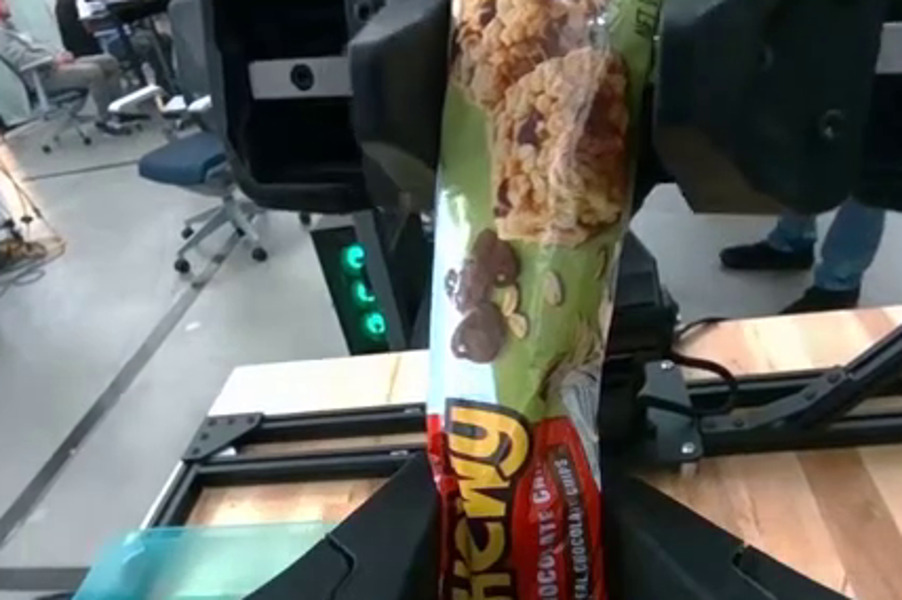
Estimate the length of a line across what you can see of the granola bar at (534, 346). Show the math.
Actual size: about 2.3 cm
Edge pixels: (431, 339), (606, 351)
Apparent size = sqrt((606 - 431)^2 + (351 - 339)^2) = 175 px
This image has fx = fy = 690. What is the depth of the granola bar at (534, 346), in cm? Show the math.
Depth = focal length * actual size / apparent size = 690 * 2.3 / 175 = 9.1 cm
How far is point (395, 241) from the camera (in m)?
1.891
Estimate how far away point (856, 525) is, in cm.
46.1
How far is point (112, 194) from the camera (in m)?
4.388
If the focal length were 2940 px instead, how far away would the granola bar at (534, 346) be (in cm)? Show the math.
Depth = focal length * actual size / apparent size = 2940 * 2.3 / 175 = 38.6 cm
